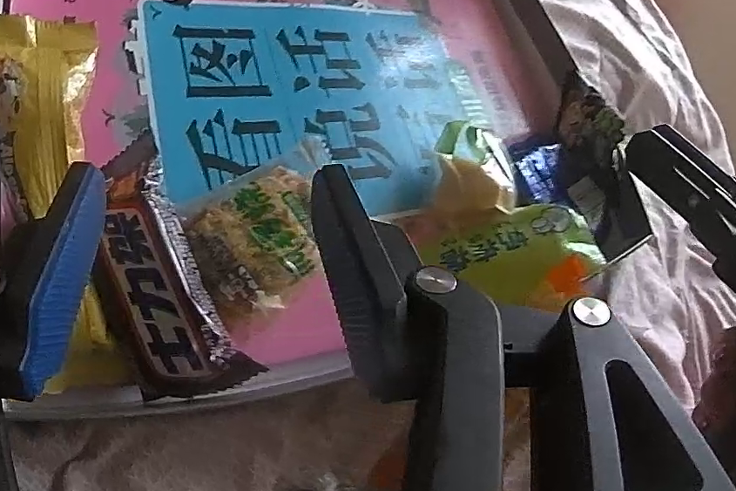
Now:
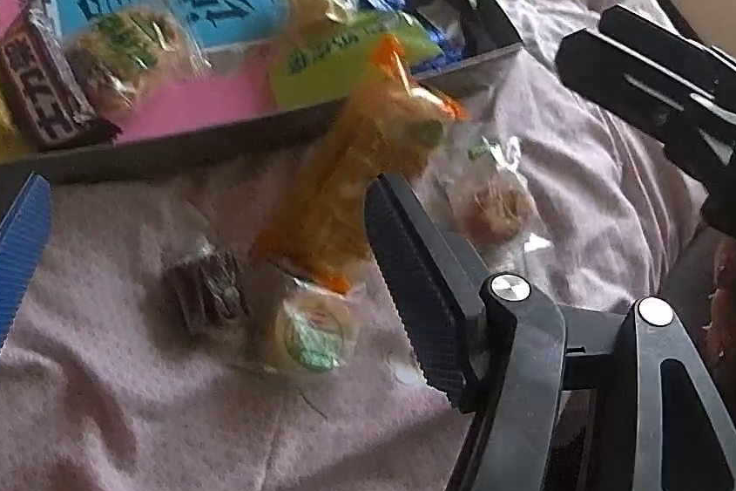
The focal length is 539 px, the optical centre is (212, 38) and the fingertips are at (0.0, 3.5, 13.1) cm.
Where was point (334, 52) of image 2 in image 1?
[501, 255]
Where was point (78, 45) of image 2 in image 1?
[206, 228]
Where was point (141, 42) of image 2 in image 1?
[295, 239]
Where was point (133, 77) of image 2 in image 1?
[281, 287]
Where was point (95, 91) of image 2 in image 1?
[229, 303]
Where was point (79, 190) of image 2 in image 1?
[190, 423]
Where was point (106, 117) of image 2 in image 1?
[245, 349]
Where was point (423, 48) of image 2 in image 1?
[591, 260]
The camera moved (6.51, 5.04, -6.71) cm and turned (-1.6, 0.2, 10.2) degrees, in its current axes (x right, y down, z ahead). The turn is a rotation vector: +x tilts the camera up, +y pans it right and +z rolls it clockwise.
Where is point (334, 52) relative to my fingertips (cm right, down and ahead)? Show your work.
In image 1: (501, 255)
Lens distortion: too large to triangulate
Depth ~ 23.9 cm
Right of the camera = (x - centre x) * depth / focal length = (334 - 212) * 23.9 / 539 = 5.4 cm
Down from the camera = (y - centre y) * depth / focal length = (52 - 38) * 23.9 / 539 = 0.6 cm
Offset = (right, down, depth) - fingertips = (5.4, 0.6, 23.9) - (0.0, 3.5, 13.1) = (5.4, -2.9, 10.8) cm
Between the fingers? no
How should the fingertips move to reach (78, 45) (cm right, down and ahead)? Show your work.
In image 1: (206, 228)
Lens distortion: small
Corrected for the turn = (206, 228) rotated by (1.6, -0.2, -10.2) degrees = (236, 210)
Shift in y = 210 - 45 = 165 px
Pixels from centre = 210 - 38 = 172 px
Depth = (focal length * move down - pixels from centre * move ahead) / shift = (539 * 5.04 - 172 * (-6.71)) / 165 = (2716.56 - (-1154.12)) / 165 = 3870.68 / 165 = 23.5 cm
Right of the camera ~ -6.0 cm
Down from the camera ~ 0.3 cm
Offset = (right, down, depth) - fingertips = (-6.0, 0.3, 23.5) - (0.0, 3.5, 13.1) = (-6.0, -3.2, 10.4) cm
Between the fingers? no
